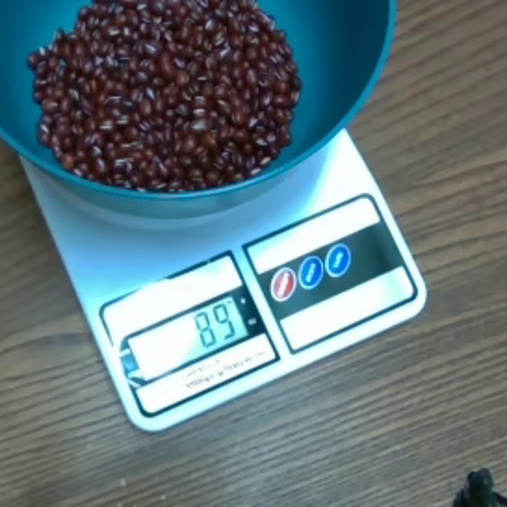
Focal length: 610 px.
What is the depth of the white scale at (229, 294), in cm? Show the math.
True size ≈ 15.1 cm
Edges: (80, 300), (372, 178)
Apparent size = sqrt((372 - 80)^2 + (300 - 178)^2) = 316 px
Distance = focal length * true size / apparent size = 610 * 15.1 / 316 = 29.1 cm
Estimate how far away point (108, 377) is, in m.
0.291
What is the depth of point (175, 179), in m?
0.259
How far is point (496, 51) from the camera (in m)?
0.331
